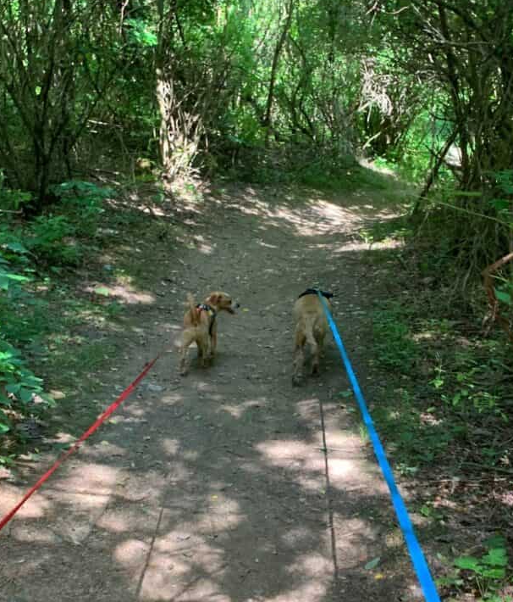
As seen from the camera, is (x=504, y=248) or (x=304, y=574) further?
(x=504, y=248)

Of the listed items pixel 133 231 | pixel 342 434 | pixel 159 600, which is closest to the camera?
pixel 159 600

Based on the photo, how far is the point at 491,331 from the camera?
6123mm

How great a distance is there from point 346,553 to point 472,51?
5676 millimetres

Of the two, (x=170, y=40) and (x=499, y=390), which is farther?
(x=170, y=40)

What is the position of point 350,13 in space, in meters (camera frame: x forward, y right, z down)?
(10.85, 1.59, -4.85)

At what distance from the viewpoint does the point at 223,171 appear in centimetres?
1472

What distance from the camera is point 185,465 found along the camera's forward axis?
450 cm

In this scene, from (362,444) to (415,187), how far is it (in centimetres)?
1071

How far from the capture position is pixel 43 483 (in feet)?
13.4

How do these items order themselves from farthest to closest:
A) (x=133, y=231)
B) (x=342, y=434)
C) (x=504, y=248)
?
(x=133, y=231)
(x=504, y=248)
(x=342, y=434)

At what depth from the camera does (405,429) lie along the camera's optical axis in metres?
4.78

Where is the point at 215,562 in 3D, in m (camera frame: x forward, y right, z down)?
(3.48, -0.21, 1.33)

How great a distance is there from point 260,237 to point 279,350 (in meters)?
5.21

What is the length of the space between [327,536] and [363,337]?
10.8 feet

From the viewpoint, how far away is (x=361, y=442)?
15.6ft

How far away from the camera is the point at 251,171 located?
1528cm

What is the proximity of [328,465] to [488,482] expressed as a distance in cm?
102

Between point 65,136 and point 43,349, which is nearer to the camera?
point 43,349

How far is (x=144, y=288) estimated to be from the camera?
8.13 meters

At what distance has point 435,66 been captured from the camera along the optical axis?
830cm

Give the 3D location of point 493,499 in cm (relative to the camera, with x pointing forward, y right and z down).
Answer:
(386, 138, 115)

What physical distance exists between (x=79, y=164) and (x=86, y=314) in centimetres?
456
